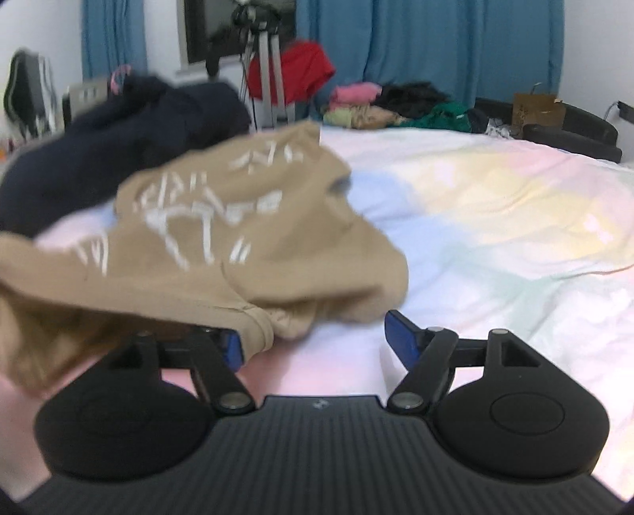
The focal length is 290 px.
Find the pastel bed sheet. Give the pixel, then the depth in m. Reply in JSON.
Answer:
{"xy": [495, 221], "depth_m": 0.339}

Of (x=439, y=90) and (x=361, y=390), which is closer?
(x=361, y=390)

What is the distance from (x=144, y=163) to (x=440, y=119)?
1.145m

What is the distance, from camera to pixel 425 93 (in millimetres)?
1253

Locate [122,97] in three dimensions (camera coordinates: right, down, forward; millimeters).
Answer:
(-343, -259, 369)

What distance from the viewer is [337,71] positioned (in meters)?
1.374

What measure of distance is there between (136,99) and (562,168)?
0.830 m

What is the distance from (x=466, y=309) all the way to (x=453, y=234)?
117mm

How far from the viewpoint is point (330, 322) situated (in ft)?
0.688

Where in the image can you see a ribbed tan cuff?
[258,329]

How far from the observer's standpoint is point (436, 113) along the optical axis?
44.97 inches

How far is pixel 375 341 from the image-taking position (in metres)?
0.199

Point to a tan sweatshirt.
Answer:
(237, 221)

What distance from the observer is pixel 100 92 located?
1.010 m

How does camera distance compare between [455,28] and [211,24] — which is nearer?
[455,28]

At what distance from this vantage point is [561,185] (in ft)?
1.335

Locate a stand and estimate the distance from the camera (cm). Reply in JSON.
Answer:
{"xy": [266, 69], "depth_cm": 102.3}

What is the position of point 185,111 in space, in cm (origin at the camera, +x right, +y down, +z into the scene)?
(-23.6, -23.7, 42.9)

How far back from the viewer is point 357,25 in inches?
48.41

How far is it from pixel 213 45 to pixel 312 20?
818mm

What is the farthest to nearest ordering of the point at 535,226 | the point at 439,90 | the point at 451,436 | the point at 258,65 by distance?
the point at 439,90 → the point at 258,65 → the point at 535,226 → the point at 451,436
